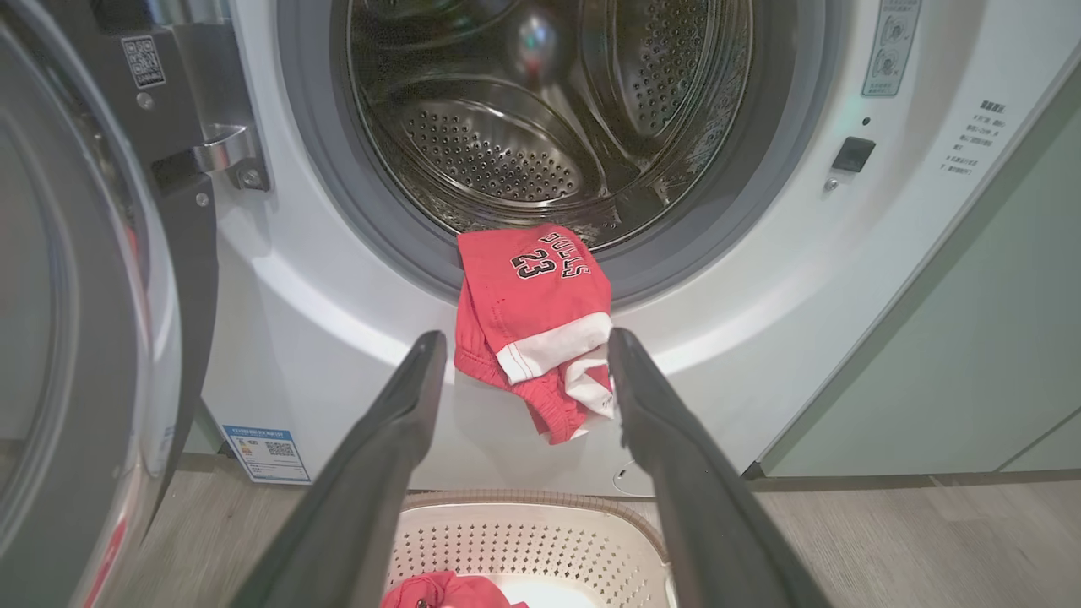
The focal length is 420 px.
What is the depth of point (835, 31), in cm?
23.2
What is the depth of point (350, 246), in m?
0.313
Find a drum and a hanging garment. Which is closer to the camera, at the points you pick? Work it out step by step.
Drum: pixel (541, 110), depth ~ 62.4 cm
Hanging garment: pixel (532, 321), depth ~ 31.7 cm
Depths: 31.7 < 62.4
Answer: hanging garment
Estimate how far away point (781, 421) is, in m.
0.449
